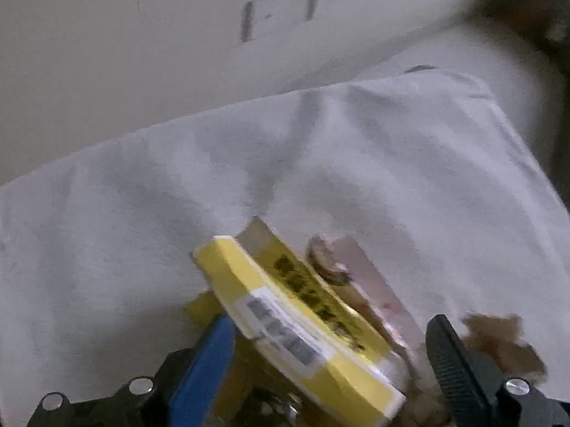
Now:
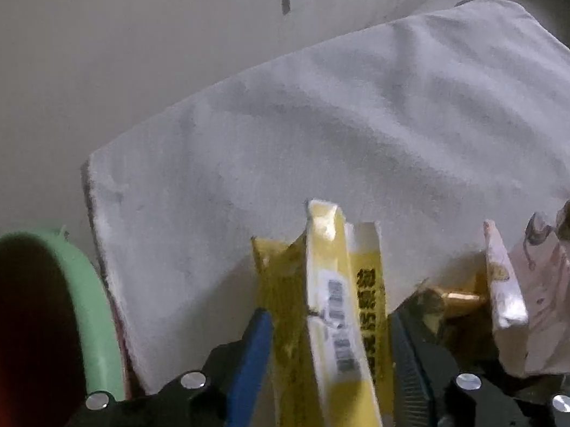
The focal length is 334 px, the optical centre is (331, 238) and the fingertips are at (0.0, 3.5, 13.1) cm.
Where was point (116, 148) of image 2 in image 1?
[9, 193]
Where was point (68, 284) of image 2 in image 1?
out of view
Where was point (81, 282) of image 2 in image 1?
out of view
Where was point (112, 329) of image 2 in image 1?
out of view
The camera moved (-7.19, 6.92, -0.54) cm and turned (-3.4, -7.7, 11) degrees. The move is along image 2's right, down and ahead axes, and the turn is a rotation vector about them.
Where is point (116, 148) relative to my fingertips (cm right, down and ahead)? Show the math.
Same point in image 1: (9, 193)
Lens distortion: too large to triangulate
Depth ≈ 21.2 cm
Right of the camera ≈ -16.7 cm
Down from the camera ≈ -7.0 cm
Offset = (right, down, depth) - fingertips = (-16.7, -7.0, 21.2) - (0.0, 3.5, 13.1) = (-16.7, -10.5, 8.1) cm
Is that point where the fingertips would close? no
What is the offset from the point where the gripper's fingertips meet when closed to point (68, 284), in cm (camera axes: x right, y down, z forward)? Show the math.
Same point in image 1: out of view, so can't triangulate
Depth ≈ 14.0 cm
Right of the camera ≈ -14.5 cm
Down from the camera ≈ 2.5 cm
Offset = (right, down, depth) - fingertips = (-14.5, 2.5, 14.0) - (0.0, 3.5, 13.1) = (-14.5, -1.0, 0.9) cm
Is that point where the fingertips would close? no
